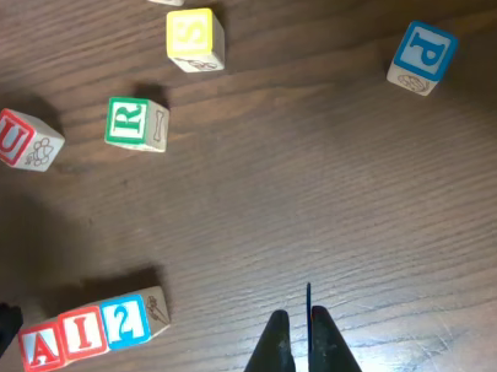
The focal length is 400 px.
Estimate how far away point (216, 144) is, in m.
0.278
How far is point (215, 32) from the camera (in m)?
0.255
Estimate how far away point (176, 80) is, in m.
0.283
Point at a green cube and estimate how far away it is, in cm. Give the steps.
Pixel: (136, 131)
Edge pixels: (135, 148), (140, 99)
Apparent span = sqrt((140 - 135)**2 + (148 - 99)**2) = 49 px
Actual span ~ 3.1 cm
Distance from the camera = focal length * actual span / apparent span = 400 * 3.1 / 49 = 25.3 cm
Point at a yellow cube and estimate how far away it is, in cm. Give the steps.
Pixel: (195, 33)
Edge pixels: (195, 10), (195, 71)
Apparent span = 71 - 10 = 61 px
Actual span ~ 3.8 cm
Distance from the camera = focal length * actual span / apparent span = 400 * 3.8 / 61 = 24.9 cm
